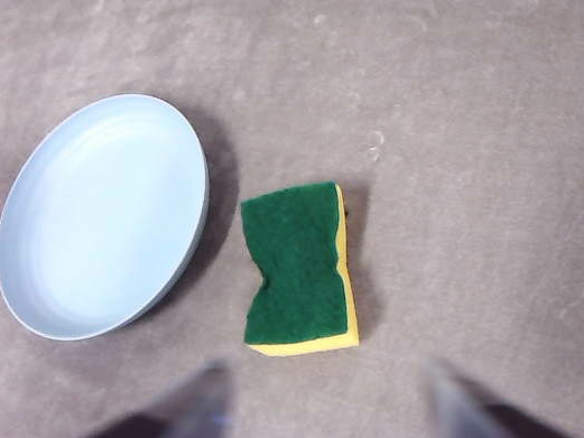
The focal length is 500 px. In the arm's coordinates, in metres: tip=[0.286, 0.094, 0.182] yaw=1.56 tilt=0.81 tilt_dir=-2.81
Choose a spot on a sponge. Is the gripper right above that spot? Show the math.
Sponge: at (300, 313)
Going straight down, the gripper lands at: (427, 421)
Error right in the picture ≈ -0.065 m
Error up in the picture ≈ 0.058 m
Picture right, in the arm's axes = (cos(yaw), sin(yaw)) = (cos(1.56), sin(1.56)) = (0.011, 1.000)
Picture up, in the arm's axes = (-sin(yaw), cos(yaw)) = (-1.000, 0.011)
Move = error right · picture right + error up · picture up = -0.065 · (0.011, 1.000) + 0.058 · (-1.000, 0.011) = (-0.059, -0.064) m
New position = tip + move = (0.286, 0.094) + (-0.059, -0.064) = (0.227, 0.030) m
Length of the move = √((-0.059)² + (-0.064)²) = 0.087 m
Lined up (within 0.02 m)? 0.087 ≥ 0.02, so no
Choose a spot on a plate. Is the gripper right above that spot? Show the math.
Plate: at (101, 224)
Going straight down, the gripper lands at: (427, 421)
Error right in the picture ≈ -0.253 m
Error up in the picture ≈ 0.157 m
Picture right, in the arm's axes = (cos(yaw), sin(yaw)) = (cos(1.56), sin(1.56)) = (0.011, 1.000)
Picture up, in the arm's axes = (-sin(yaw), cos(yaw)) = (-1.000, 0.011)
Move = error right · picture right + error up · picture up = -0.253 · (0.011, 1.000) + 0.157 · (-1.000, 0.011) = (-0.160, -0.251) m
New position = tip + move = (0.286, 0.094) + (-0.160, -0.251) = (0.126, -0.157) m
Length of the move = √((-0.160)² + (-0.251)²) = 0.298 m
Lined up (within 0.02 m)? 0.298 ≥ 0.02, so no
